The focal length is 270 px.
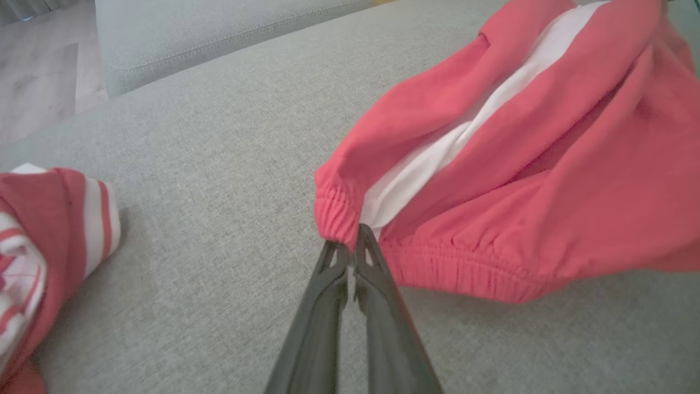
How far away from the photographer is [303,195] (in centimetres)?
15.8

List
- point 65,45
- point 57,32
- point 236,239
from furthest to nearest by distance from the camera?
1. point 57,32
2. point 65,45
3. point 236,239

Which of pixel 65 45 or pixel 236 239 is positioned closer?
pixel 236 239

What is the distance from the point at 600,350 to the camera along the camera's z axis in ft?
0.375

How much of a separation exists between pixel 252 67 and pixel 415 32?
17.7 cm

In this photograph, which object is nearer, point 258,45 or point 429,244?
point 429,244

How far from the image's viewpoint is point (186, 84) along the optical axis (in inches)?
10.20

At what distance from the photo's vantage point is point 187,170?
177 millimetres

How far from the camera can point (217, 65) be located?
0.282m

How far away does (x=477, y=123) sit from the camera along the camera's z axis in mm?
121

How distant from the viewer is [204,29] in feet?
1.528

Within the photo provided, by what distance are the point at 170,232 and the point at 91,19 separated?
2.729 metres

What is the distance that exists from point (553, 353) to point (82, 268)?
22.1 cm

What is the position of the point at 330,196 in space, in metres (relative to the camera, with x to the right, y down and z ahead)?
(-0.006, 0.002, 0.096)

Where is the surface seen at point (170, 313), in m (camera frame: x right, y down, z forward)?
(-0.082, 0.057, 0.121)

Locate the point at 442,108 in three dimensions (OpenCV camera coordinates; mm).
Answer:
(45, -39, 127)

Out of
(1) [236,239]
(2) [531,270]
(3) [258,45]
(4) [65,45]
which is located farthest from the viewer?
(4) [65,45]

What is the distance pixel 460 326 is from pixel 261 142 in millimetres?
163

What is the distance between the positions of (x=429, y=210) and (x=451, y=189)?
14 mm

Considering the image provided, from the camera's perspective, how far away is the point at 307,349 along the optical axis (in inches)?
2.20

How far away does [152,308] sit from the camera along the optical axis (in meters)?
0.123

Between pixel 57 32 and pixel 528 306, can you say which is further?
pixel 57 32

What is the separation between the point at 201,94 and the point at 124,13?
21.85 inches
